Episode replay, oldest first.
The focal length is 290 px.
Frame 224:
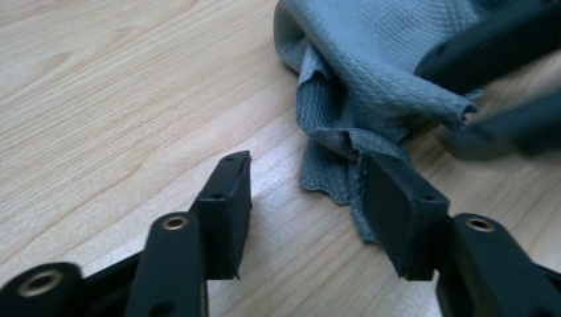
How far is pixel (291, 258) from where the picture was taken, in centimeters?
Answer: 10.1
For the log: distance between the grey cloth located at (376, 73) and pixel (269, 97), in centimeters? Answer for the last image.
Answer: 6.7
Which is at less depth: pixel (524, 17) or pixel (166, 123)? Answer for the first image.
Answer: pixel (524, 17)
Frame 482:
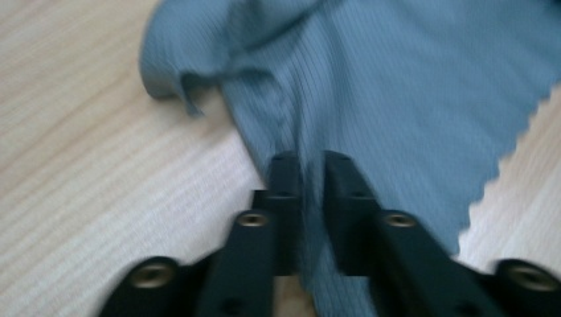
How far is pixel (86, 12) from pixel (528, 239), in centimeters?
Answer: 24.4
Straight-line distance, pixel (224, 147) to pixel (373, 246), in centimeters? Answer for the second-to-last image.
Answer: 7.2
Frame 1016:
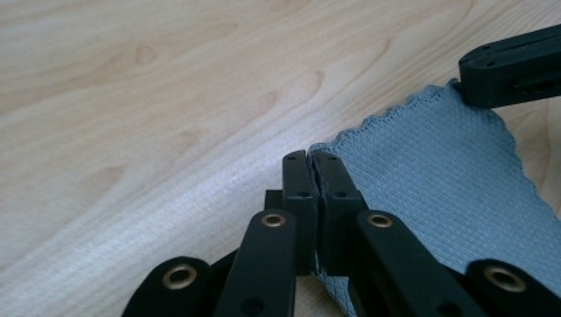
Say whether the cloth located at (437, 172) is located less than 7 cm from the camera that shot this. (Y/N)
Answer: N
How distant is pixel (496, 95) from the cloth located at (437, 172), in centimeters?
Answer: 4.3
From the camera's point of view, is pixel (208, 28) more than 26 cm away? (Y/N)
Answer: N
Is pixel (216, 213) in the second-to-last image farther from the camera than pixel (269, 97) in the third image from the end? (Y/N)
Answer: N
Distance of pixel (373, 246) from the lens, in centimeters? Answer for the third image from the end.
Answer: 10.3
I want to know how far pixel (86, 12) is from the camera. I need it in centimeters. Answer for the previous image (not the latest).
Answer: 16.5
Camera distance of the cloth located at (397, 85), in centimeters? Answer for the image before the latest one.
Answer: 12.7
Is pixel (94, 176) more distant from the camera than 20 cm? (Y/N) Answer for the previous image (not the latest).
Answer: N
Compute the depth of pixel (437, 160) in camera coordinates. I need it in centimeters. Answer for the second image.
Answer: 10.6
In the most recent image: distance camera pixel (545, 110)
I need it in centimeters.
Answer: 18.6
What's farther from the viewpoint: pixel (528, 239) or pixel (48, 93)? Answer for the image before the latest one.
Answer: pixel (48, 93)
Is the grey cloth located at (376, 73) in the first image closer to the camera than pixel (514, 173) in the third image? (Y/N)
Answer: Y
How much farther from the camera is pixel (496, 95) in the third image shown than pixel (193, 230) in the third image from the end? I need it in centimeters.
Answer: 6.4
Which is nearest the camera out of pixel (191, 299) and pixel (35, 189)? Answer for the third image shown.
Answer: pixel (191, 299)
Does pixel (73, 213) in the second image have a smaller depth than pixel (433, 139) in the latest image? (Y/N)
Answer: Y
